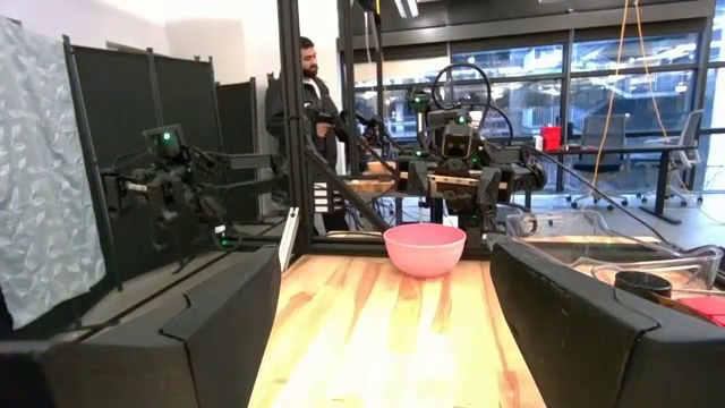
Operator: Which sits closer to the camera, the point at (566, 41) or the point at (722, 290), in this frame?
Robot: It looks like the point at (722, 290) is nearer.
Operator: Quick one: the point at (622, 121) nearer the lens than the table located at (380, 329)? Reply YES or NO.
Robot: NO
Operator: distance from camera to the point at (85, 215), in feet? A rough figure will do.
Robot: Depth: 8ft.
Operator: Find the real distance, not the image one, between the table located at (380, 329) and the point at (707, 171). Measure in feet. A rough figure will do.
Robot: It's about 17ft.
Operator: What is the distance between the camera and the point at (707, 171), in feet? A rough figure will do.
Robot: Somewhere near 13ft.
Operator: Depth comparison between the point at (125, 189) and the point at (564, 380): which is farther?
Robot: It's the point at (125, 189).
